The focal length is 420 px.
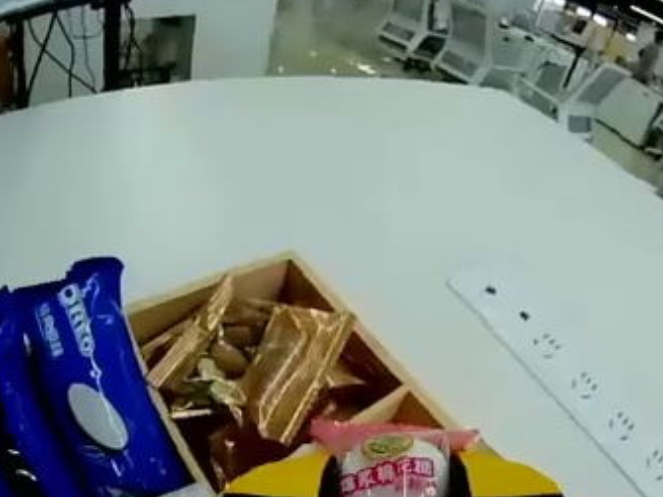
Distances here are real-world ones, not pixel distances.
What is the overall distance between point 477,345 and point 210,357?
17.8cm

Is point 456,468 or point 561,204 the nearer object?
point 456,468

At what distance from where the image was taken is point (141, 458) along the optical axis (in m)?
0.129

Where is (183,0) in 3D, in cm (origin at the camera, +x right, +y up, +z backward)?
(-67.3, 105.1, -148.6)

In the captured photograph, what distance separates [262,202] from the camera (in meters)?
0.344

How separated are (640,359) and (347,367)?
261 millimetres

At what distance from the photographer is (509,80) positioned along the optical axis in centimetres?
227.3

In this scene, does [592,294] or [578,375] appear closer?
[578,375]

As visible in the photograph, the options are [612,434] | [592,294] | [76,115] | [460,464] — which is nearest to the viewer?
[460,464]

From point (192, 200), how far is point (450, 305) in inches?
8.60

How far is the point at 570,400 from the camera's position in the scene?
232 mm

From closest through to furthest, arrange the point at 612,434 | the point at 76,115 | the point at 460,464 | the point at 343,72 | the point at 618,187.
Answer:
1. the point at 460,464
2. the point at 612,434
3. the point at 76,115
4. the point at 618,187
5. the point at 343,72

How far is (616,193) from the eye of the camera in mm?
548

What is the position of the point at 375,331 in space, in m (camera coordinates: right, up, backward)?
(0.027, -0.052, -0.258)

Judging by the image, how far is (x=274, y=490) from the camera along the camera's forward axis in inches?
3.14

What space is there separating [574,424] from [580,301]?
0.444 ft

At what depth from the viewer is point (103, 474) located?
11.9cm

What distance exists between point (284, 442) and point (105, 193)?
28.2 centimetres

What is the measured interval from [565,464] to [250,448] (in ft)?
0.605

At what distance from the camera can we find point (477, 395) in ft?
0.753

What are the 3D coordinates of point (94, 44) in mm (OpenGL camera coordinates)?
(-979, 806, -1329)

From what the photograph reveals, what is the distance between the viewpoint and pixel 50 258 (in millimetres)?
253

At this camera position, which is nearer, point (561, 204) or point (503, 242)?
point (503, 242)
